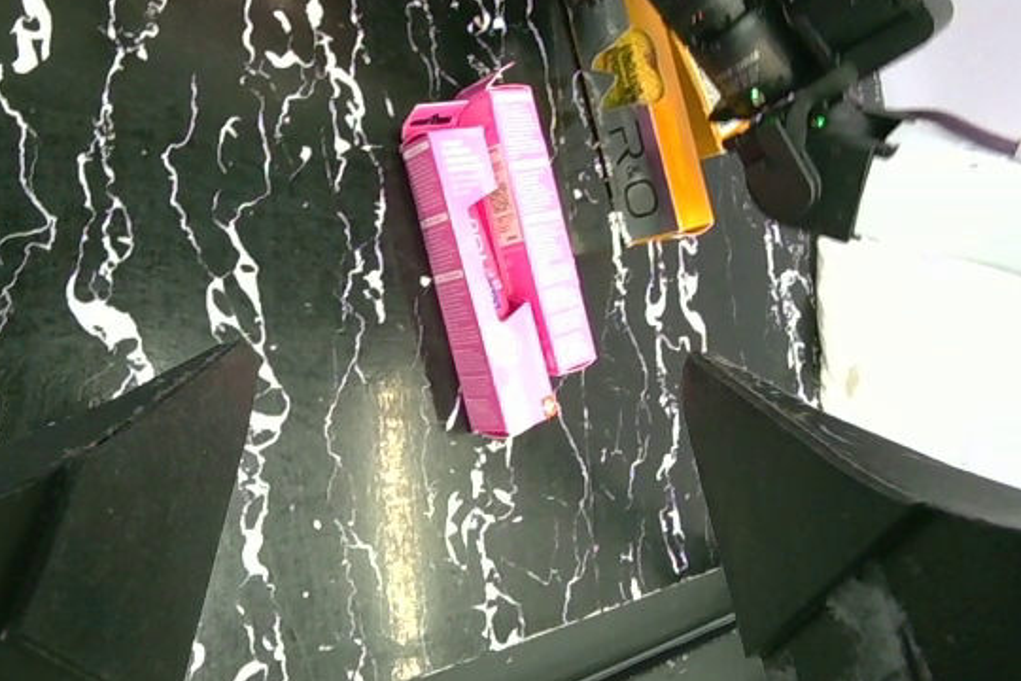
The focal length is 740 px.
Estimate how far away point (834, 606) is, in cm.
8.8
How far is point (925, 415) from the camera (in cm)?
64.5
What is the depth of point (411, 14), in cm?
41.7
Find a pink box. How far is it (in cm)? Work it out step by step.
Location: (492, 226)
Edges: (461, 96), (540, 420)
Apparent size = √((540 - 461)² + (420 - 96)²) = 333 px
Real size ≈ 17.8 cm
Depth = focal length · real size / apparent size = 740 · 17.8 / 333 = 39.6 cm
